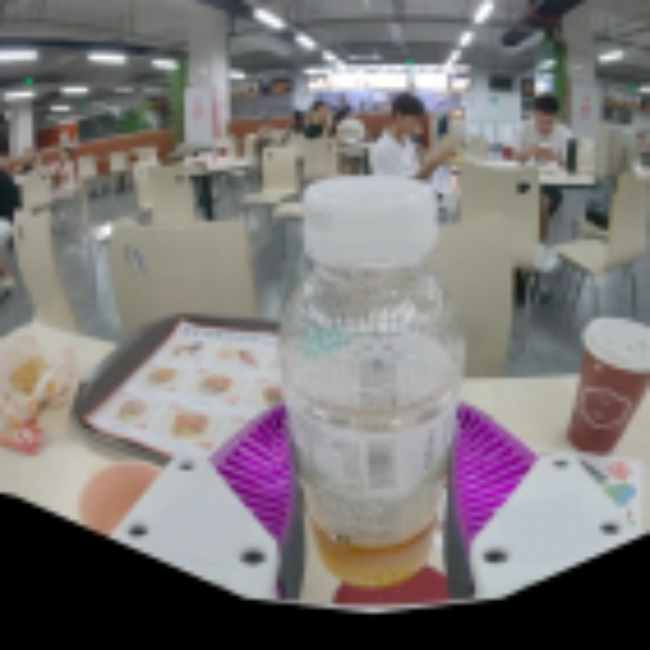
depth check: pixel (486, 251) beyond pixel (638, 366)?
Yes
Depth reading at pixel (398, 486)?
0.11 m
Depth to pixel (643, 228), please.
1.44 m
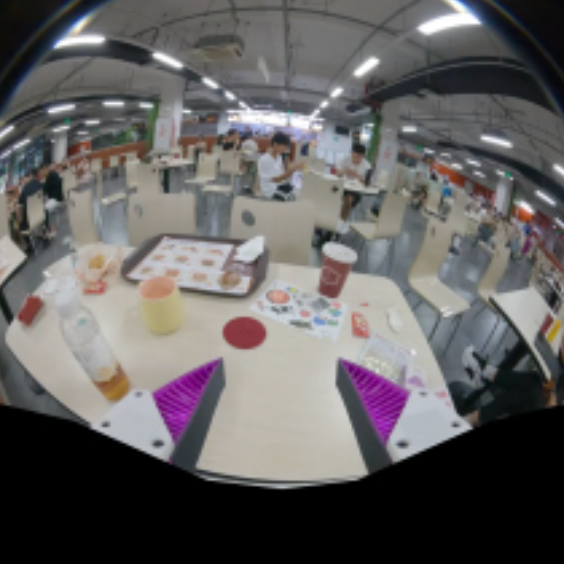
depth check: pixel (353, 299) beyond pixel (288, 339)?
Yes
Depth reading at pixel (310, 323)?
0.52 m
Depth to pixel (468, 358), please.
0.93 m
